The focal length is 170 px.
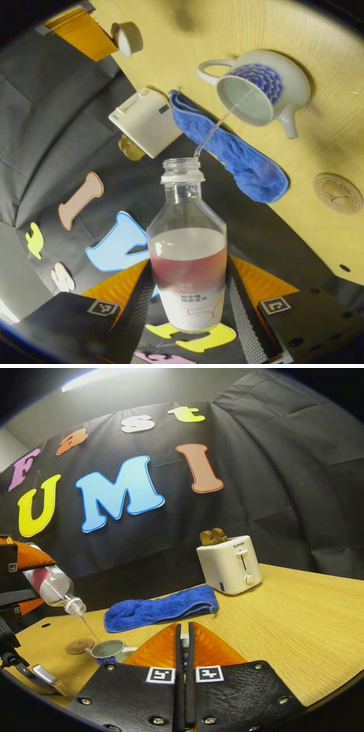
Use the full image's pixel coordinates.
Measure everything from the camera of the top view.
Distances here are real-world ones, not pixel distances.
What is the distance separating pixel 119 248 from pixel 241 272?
60.2cm

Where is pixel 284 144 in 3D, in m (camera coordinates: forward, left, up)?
(0.239, -0.168, 0.072)

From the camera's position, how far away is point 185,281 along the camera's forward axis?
0.10m

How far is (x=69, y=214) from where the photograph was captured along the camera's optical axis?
66.2cm

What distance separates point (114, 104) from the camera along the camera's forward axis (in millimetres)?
643

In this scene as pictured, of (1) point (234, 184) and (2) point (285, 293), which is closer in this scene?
(2) point (285, 293)

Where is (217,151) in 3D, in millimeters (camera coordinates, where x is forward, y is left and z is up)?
(427, -91, 91)

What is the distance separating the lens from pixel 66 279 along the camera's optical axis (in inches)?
23.26

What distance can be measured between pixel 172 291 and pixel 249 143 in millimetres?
329

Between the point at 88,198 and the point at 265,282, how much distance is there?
0.74 metres

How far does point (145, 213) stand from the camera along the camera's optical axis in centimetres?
60.1

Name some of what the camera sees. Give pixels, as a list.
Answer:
- small white teapot lid (124, 38)
- clear water bottle (187, 248)
- open white teapot (261, 91)
- round brown coaster (338, 186)

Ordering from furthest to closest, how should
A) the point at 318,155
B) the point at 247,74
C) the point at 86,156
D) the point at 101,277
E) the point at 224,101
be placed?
the point at 86,156
the point at 101,277
the point at 318,155
the point at 224,101
the point at 247,74

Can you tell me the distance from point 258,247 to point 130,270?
1.789ft

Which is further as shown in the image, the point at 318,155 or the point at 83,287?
the point at 83,287

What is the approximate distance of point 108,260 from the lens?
0.58m

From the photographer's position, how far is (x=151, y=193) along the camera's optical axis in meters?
0.62

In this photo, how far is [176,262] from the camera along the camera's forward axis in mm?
98
